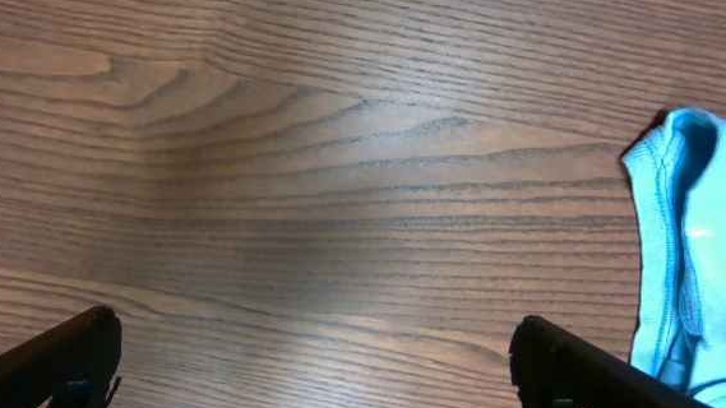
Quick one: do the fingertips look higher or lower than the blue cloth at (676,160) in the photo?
lower

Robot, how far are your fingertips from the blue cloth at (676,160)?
approximately 23.2 centimeters

